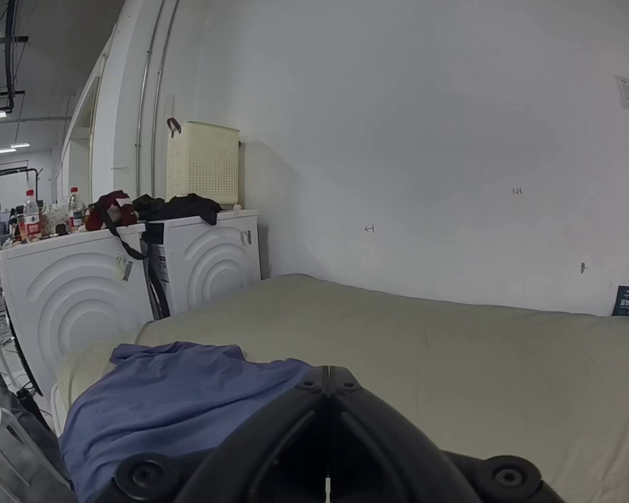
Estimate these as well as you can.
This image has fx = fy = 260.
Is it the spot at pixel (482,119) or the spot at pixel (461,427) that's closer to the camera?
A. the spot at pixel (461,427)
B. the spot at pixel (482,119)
A.
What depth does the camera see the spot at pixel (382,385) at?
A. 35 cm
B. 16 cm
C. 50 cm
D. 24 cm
C.
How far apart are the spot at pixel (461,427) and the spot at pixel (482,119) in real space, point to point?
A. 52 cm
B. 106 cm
B.
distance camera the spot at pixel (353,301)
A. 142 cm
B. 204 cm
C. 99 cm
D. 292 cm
C.
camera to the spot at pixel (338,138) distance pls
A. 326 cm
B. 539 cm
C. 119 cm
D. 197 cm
C.
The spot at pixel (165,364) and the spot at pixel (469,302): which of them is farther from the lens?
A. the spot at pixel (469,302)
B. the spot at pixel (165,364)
A.
